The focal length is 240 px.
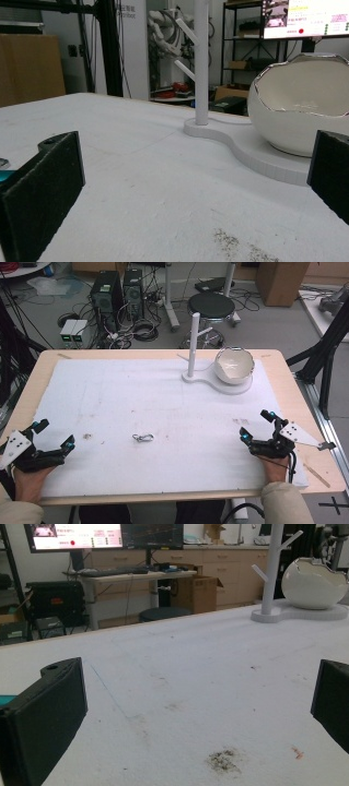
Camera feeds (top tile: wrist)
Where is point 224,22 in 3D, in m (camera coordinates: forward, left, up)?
(3.057, -0.638, 1.400)

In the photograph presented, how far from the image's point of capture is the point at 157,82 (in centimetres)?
325.8

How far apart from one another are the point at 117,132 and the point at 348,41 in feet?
9.158

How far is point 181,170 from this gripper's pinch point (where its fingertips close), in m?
0.159

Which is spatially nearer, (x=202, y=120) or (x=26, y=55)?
(x=202, y=120)

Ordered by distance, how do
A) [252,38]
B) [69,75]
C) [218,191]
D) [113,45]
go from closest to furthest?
[218,191], [113,45], [69,75], [252,38]

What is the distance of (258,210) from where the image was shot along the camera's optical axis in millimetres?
201

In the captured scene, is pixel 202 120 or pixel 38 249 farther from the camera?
pixel 202 120

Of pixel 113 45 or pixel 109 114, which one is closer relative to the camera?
pixel 109 114

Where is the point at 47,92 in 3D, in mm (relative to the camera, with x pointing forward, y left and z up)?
(1909, 1039, 317)

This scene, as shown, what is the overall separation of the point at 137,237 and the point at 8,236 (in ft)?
0.442

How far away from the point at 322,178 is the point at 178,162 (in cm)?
20.7

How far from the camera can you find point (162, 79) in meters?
3.315

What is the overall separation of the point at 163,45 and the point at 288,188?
113.87 inches

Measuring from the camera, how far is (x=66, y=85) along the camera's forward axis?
8.116 ft

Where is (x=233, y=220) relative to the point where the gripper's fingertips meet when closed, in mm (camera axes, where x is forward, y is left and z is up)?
(79, -41, -65)

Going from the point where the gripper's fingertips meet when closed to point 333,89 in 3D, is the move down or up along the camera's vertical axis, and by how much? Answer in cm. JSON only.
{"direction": "up", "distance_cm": 5.5}

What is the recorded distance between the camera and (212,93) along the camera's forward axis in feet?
10.240

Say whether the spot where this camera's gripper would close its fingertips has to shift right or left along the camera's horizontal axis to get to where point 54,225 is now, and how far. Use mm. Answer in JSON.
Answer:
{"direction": "left", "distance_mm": 43}

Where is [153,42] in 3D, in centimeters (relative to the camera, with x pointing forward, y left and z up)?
(292.2, 26.4, 108.6)

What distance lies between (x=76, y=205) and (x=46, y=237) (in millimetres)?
159

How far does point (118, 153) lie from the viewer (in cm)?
31.4

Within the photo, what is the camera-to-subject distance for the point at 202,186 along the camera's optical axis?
23.8 cm

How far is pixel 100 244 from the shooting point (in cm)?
17.0

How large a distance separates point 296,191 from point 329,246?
0.065 m

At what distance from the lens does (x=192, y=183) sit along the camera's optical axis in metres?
0.241

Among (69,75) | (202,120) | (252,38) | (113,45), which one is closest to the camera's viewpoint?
(202,120)
